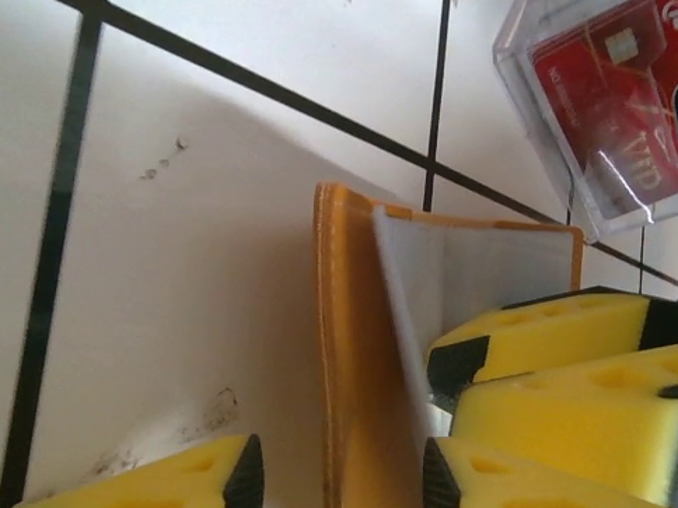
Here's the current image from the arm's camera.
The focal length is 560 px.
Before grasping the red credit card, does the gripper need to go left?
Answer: Nope.
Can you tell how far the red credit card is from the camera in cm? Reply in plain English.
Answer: The estimated depth of the red credit card from the camera is 19.0 centimeters.
